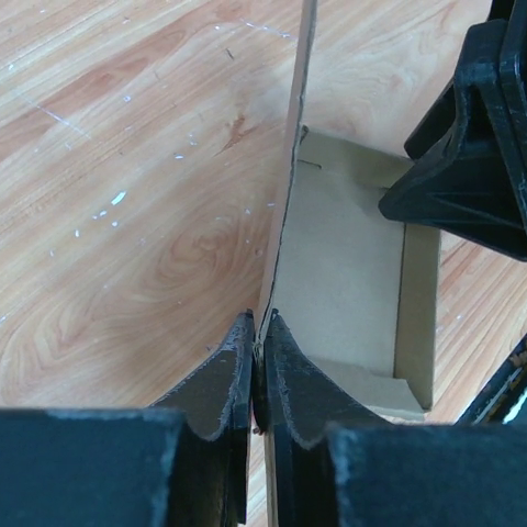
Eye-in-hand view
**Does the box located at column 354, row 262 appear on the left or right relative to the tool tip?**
right

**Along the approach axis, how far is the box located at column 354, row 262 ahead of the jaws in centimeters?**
8.4 centimeters

